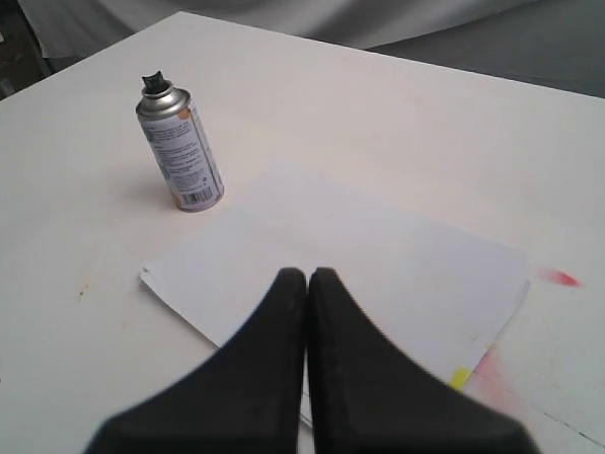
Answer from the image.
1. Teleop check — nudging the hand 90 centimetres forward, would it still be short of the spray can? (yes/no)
no
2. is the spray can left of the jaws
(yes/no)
yes
